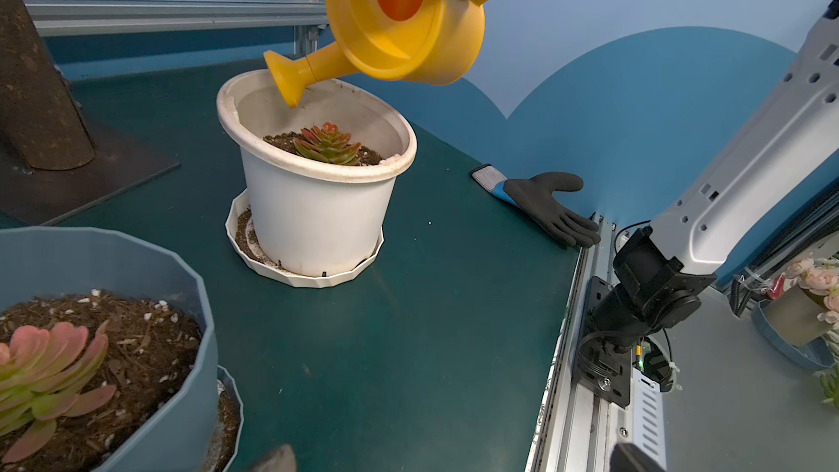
Operator: I want to touch the succulent near (329, 144). How should I move, in my own frame?
Robot: You'd move 115 mm left, 45 mm up and 256 mm forward.
Operator: Give the two-axis move, ignoring depth, that centers the gripper on the yellow watering can near (412, 25).
Robot: I'd say 28 mm left and 125 mm up.
Operator: Please say distance from gripper finger tip until the blue pot near (155, 443).
Robot: It measures 133 mm.
Operator: how far ahead along the gripper direction is the white pot near (315, 217)
Robot: 209 mm from the fingertips.
Operator: Which direction and how far sideways to align the fingertips with the white pot near (315, 217)?
Robot: My estimate is 120 mm left.
